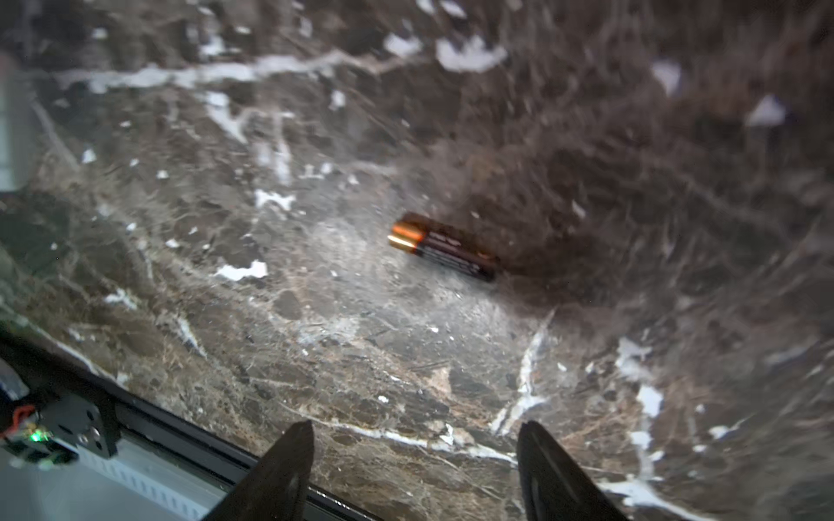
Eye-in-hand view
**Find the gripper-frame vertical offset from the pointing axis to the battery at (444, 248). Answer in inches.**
up 1.7 inches

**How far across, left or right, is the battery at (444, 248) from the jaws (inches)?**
right 0.5 inches

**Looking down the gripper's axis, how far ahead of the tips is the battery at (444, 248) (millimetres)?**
41 millimetres

